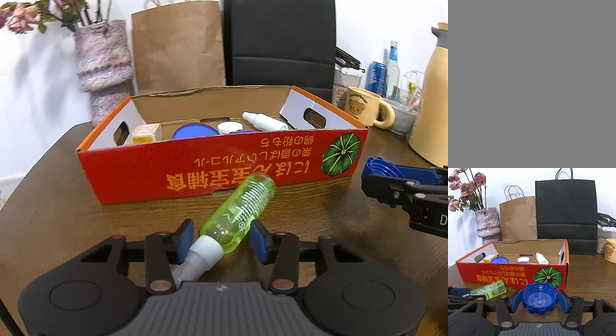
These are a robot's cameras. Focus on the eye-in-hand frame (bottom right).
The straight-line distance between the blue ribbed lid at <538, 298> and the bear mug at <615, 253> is 35.0 cm.
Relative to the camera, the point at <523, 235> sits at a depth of 52.6 cm.
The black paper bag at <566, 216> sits 41.4 cm from the camera.
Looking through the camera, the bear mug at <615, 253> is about 31.7 cm away.
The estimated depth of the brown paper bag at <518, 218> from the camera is 51.7 cm.
